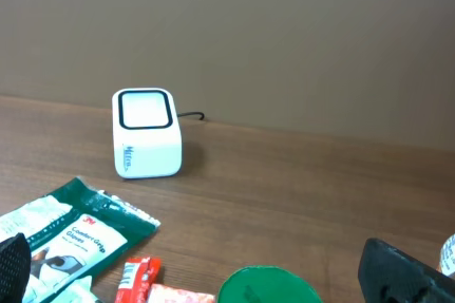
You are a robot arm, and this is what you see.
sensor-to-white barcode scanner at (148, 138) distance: 44.5cm.
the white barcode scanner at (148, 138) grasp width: 8.7cm.
